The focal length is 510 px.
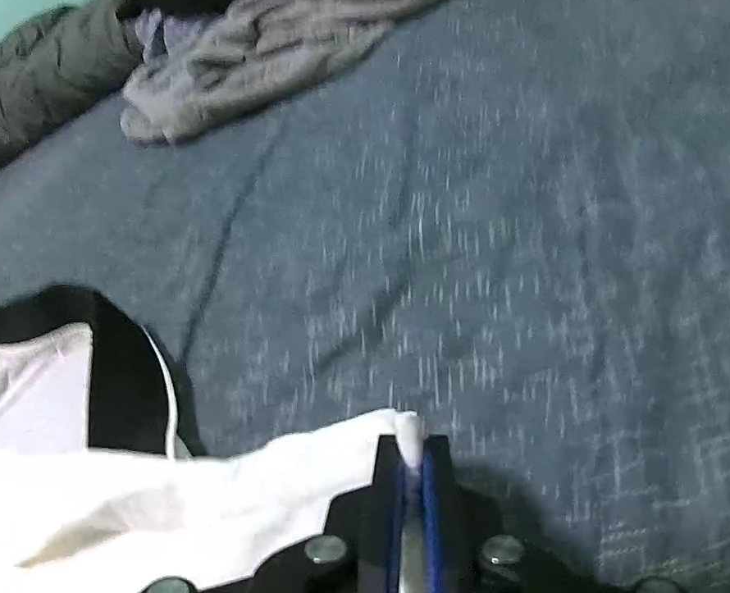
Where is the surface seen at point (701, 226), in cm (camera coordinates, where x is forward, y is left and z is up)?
(19.3, -15.3, 3.4)

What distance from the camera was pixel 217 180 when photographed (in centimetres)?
38.2

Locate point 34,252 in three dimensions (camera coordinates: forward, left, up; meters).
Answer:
(0.446, 0.346, 0.049)

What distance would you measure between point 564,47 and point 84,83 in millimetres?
826

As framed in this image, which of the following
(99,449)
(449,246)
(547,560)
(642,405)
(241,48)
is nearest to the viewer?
(547,560)

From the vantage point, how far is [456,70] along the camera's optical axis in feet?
1.249

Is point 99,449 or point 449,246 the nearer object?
point 99,449

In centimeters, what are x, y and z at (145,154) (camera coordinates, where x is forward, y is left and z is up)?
(49.7, 23.9, 15.4)

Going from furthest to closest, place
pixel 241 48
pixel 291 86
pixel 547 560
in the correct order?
pixel 241 48, pixel 291 86, pixel 547 560

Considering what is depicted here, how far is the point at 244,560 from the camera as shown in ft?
0.495

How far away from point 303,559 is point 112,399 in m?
0.169

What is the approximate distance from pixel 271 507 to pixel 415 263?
13.3cm

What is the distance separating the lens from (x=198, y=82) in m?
0.519

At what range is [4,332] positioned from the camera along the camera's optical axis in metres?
0.307

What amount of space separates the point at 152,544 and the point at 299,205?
0.216m

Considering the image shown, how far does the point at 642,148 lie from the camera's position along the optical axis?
0.243 metres

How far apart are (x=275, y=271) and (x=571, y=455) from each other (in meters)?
0.183

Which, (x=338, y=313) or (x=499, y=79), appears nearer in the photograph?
(x=338, y=313)

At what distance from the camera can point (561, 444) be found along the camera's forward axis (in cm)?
16.0

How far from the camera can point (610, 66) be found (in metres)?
0.314

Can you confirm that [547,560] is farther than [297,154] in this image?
No

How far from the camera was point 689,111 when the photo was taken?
0.819 feet

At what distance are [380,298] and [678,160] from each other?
0.577ft
